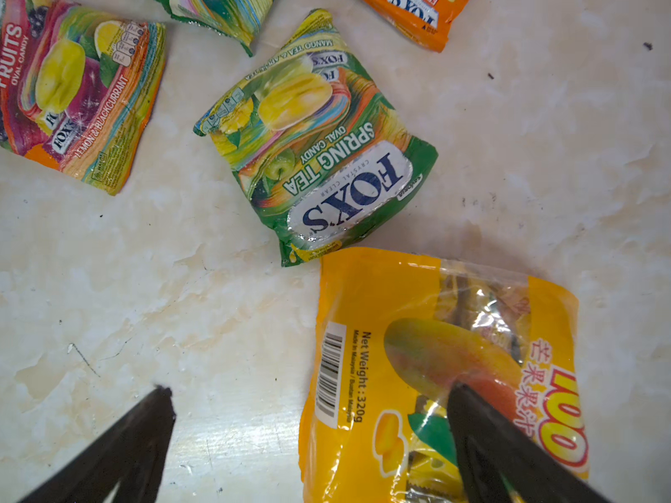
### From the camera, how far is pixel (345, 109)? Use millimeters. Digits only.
192

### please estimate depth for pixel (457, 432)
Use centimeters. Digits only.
10.1

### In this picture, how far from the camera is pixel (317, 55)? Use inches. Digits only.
7.8

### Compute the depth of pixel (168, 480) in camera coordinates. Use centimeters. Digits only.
20.5

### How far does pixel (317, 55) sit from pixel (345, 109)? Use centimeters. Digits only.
4.6

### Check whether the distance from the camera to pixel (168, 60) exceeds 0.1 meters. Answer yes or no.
Yes

